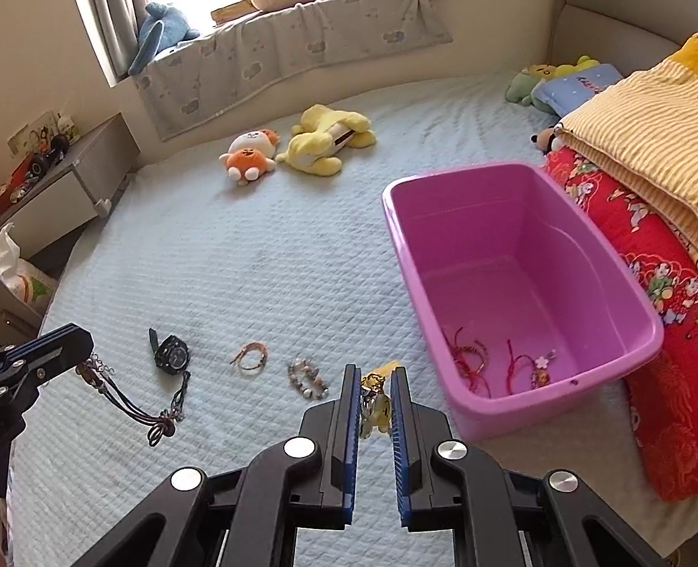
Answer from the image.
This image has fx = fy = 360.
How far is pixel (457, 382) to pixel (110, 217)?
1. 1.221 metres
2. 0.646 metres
1
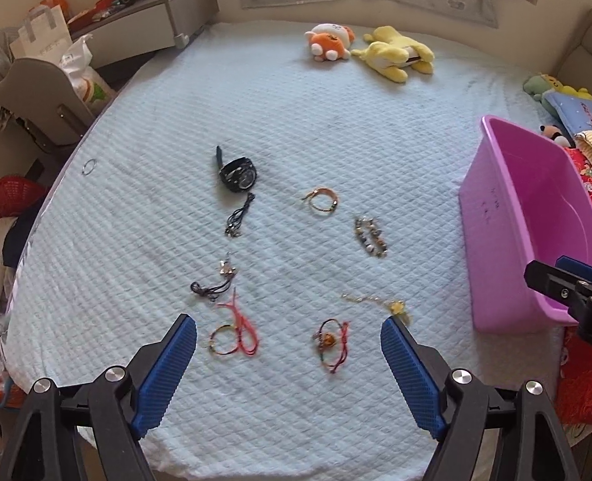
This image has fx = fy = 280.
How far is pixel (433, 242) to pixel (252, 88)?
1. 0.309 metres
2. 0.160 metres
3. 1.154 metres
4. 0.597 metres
4
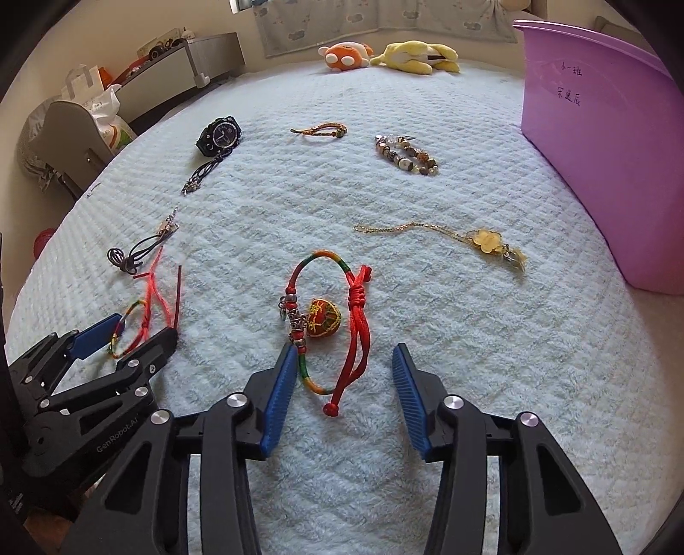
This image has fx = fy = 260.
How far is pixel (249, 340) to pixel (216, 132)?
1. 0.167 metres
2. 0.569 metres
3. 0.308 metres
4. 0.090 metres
3
